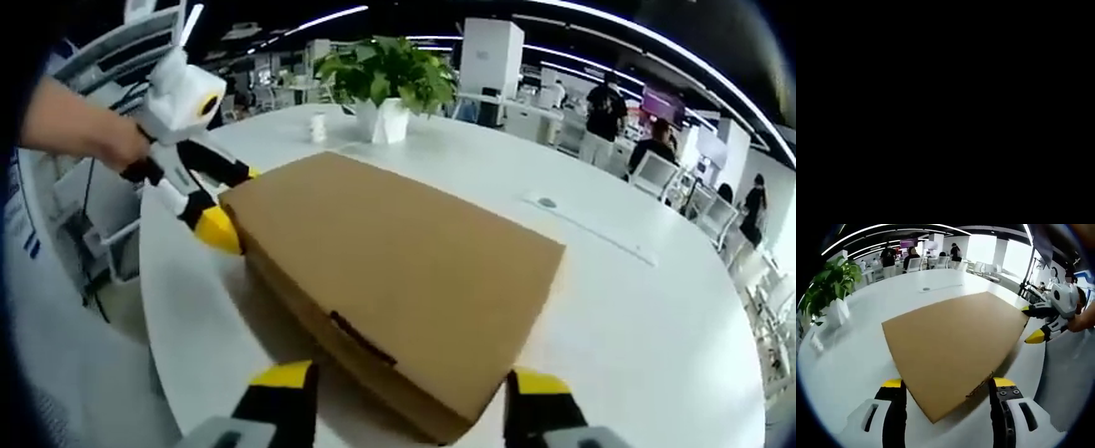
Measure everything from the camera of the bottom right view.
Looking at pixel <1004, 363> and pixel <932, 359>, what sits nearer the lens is pixel <932, 359>.
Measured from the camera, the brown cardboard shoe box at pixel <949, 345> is 4.6 in away.
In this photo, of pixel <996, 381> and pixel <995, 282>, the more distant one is pixel <995, 282>.
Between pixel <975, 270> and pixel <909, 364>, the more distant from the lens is pixel <975, 270>.
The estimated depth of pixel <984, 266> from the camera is 120.5 in.
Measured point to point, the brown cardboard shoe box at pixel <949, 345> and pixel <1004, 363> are 6.8 in apart.
